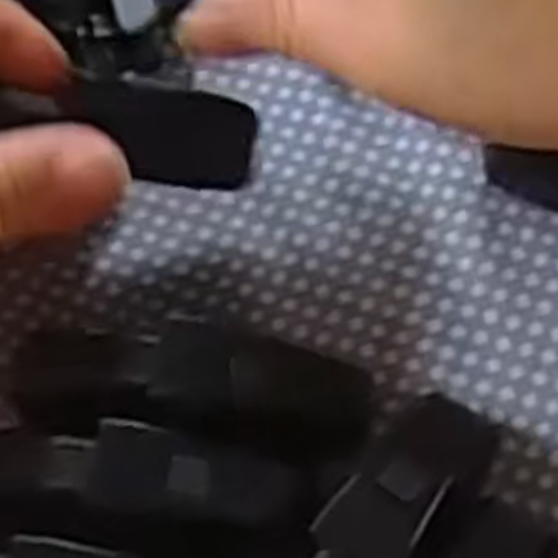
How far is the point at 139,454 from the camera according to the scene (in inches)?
9.66

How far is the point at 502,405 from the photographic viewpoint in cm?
26.7

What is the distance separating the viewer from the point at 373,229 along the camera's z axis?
0.287 meters

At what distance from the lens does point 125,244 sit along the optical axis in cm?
29.3

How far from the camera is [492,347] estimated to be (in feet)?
0.895

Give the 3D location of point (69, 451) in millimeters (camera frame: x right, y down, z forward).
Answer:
(-40, 33, 252)

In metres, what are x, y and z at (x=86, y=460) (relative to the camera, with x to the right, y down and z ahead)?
(-0.037, 0.035, 0.249)

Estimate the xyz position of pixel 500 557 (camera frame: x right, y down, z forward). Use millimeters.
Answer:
(42, 52, 239)

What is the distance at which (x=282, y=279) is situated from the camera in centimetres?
28.5

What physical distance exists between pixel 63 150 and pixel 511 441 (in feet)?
0.355

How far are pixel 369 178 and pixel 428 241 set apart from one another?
21mm

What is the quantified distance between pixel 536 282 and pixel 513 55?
8.7cm

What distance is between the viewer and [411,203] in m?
0.288

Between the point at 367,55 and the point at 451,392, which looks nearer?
the point at 367,55

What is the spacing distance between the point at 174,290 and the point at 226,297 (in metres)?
0.012

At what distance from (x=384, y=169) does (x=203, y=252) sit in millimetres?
46

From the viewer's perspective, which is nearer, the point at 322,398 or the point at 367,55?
the point at 367,55

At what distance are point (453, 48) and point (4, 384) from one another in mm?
129

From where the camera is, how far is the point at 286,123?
300mm

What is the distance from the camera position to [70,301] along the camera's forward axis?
28.8cm

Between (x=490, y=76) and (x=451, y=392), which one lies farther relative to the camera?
(x=451, y=392)
